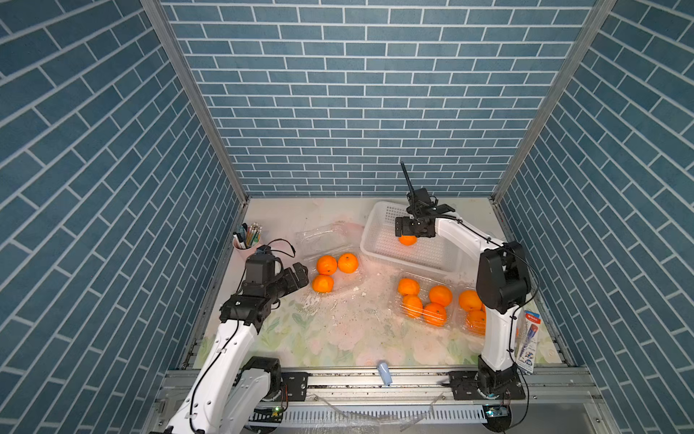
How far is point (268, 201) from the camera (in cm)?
122.9
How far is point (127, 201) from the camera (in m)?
0.645
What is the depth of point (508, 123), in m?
0.992
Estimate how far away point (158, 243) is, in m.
0.732
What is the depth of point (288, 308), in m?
0.904
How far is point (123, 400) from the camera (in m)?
0.633
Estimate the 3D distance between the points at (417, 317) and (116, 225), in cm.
81.1
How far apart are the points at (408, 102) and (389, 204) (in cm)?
37.8
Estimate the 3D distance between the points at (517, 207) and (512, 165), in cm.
17.8
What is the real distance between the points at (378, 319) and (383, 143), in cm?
65.5
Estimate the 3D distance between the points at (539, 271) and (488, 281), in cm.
60.8
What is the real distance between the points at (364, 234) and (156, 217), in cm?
62.9
